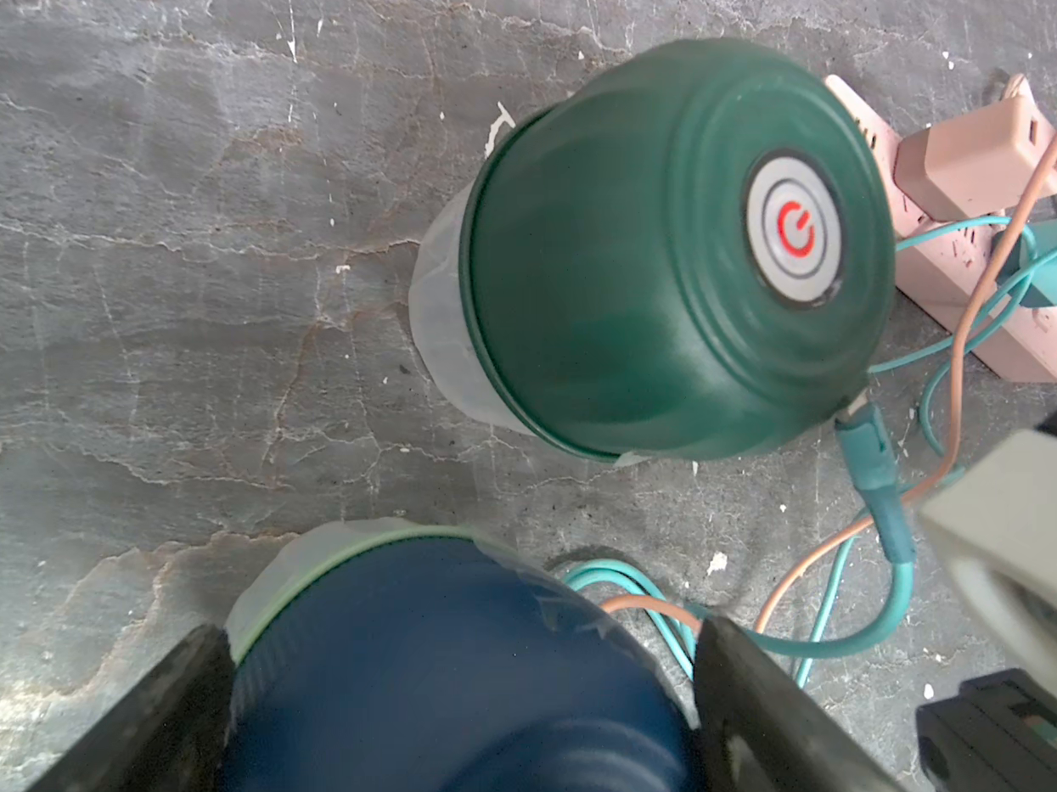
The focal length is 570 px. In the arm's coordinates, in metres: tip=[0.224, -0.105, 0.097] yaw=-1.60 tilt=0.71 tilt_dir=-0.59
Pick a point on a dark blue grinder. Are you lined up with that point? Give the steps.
Dark blue grinder: pixel (442, 744)
Where the gripper would land, going straight down: (460, 661)
Offset right in the picture ≈ -0.014 m
Offset up in the picture ≈ 0.003 m
Picture right, in the arm's axes = (cos(yaw), sin(yaw)) = (cos(-1.60), sin(-1.60)) = (-0.029, -1.000)
Picture up, in the arm's axes = (-sin(yaw), cos(yaw)) = (1.000, -0.029)
Move = offset right × picture right + offset up × picture up = -0.014 × (-0.029, -1.000) + 0.003 × (1.000, -0.029) = (0.003, 0.014) m
New position = tip + move = (0.224, -0.105) + (0.003, 0.014) = (0.227, -0.091) m
Length of the move = √(0.003² + 0.014²) = 0.014 m
Lined up (within 0.02 m)? 0.014 < 0.02, so yes
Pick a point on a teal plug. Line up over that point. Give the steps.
Teal plug: pixel (869, 461)
Where the gripper would land, going straight down: (460, 661)
Offset right in the picture ≈ 0.081 m
Offset up in the picture ≈ 0.029 m
Picture right, in the arm's axes = (cos(yaw), sin(yaw)) = (cos(-1.60), sin(-1.60)) = (-0.029, -1.000)
Picture up, in the arm's axes = (-sin(yaw), cos(yaw)) = (1.000, -0.029)
Move = offset right × picture right + offset up × picture up = 0.081 × (-0.029, -1.000) + 0.029 × (1.000, -0.029) = (0.027, -0.082) m
New position = tip + move = (0.224, -0.105) + (0.027, -0.082) = (0.251, -0.187) m
Length of the move = √(0.027² + (-0.082)²) = 0.086 m
Lined up already (within 0.02 m)? 0.086 ≥ 0.02, so no
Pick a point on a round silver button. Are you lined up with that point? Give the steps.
Round silver button: pixel (793, 239)
Where the gripper would land, going straight down: (460, 661)
Offset right in the picture ≈ 0.056 m
Offset up in the picture ≈ 0.069 m
Picture right, in the arm's axes = (cos(yaw), sin(yaw)) = (cos(-1.60), sin(-1.60)) = (-0.029, -1.000)
Picture up, in the arm's axes = (-sin(yaw), cos(yaw)) = (1.000, -0.029)
Move = offset right × picture right + offset up × picture up = 0.056 × (-0.029, -1.000) + 0.069 × (1.000, -0.029) = (0.067, -0.058) m
New position = tip + move = (0.224, -0.105) + (0.067, -0.058) = (0.291, -0.163) m
Length of the move = √(0.067² + (-0.058)²) = 0.089 m
Lined up (within 0.02 m)? 0.089 ≥ 0.02, so no
